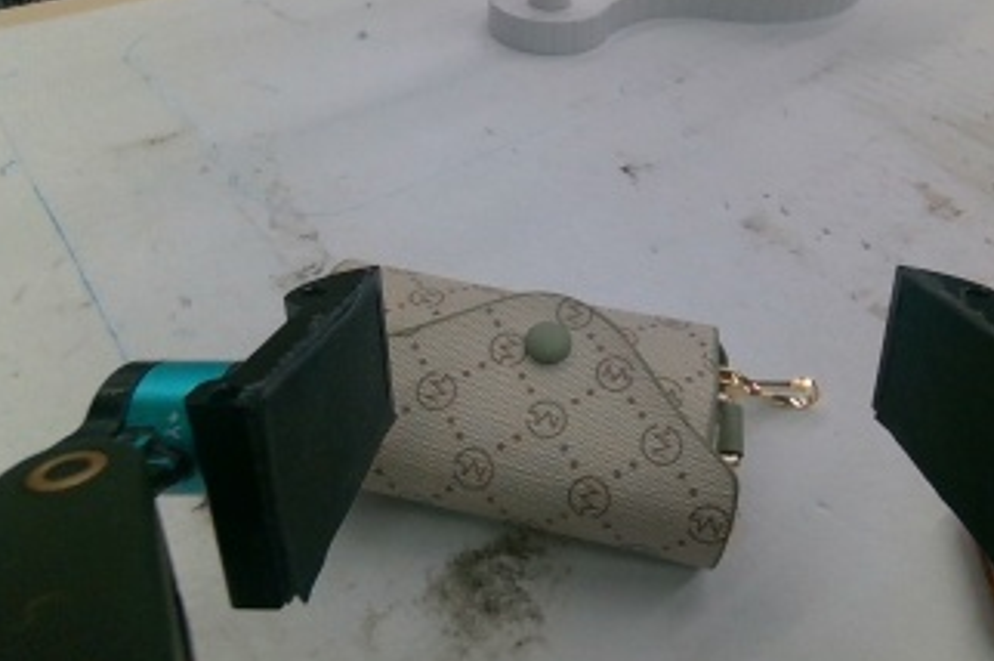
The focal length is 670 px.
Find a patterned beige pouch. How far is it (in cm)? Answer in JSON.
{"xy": [566, 430], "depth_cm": 14.0}
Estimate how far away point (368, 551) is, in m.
0.148
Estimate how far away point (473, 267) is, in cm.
21.2
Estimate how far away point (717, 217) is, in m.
0.236
